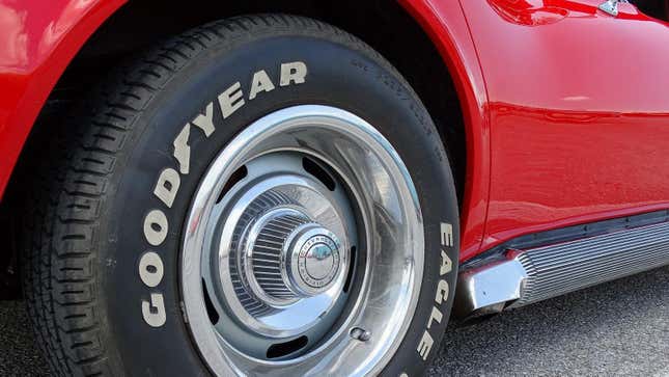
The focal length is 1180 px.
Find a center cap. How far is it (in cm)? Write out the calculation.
Pixel: (317, 260)
Endpoints: (310, 290), (324, 229)
Apparent size = sqrt((324 - 310)^2 + (290 - 229)^2) = 63 px
Real size ≈ 8.0 cm
Distance = focal length * real size / apparent size = 1180 * 8.0 / 63 = 149.8 cm
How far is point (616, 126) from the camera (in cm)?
190.3
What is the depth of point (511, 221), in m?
1.805
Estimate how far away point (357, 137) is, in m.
1.521
